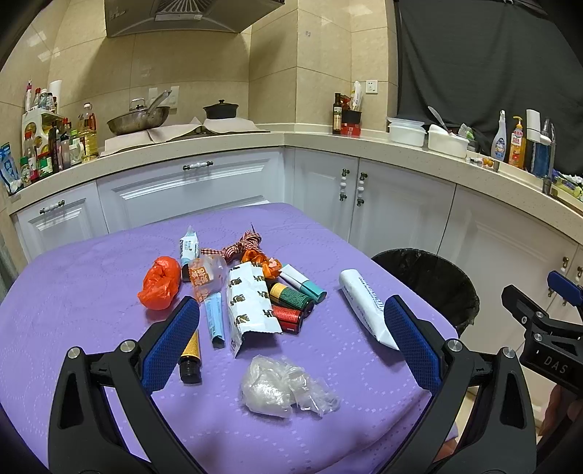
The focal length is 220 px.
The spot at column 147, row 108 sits 26.2 in from the camera.
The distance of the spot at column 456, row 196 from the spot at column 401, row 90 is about 36.7 in.
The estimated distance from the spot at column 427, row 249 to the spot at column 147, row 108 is 45.6 in.
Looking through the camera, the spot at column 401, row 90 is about 39.9 in away.
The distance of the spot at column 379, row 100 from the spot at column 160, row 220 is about 50.5 in.
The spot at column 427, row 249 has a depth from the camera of 24.1 in.
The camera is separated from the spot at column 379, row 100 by 42.0 in.
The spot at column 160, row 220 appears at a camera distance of 29.3 in.
